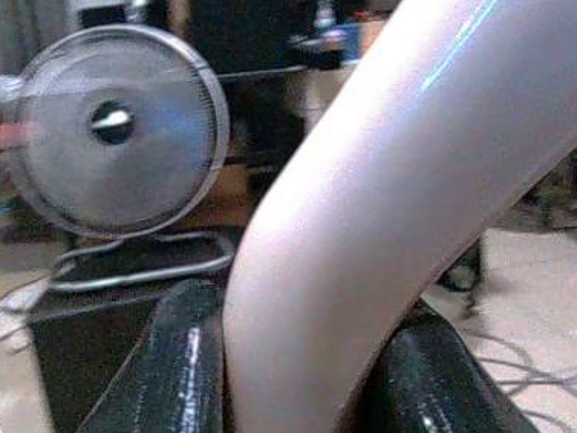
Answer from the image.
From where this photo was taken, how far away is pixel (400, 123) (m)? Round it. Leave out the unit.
0.07
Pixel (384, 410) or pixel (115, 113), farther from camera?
pixel (115, 113)
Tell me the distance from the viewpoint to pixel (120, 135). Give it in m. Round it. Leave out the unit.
1.16
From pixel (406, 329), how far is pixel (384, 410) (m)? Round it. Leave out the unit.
0.01
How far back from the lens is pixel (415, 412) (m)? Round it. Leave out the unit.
0.06
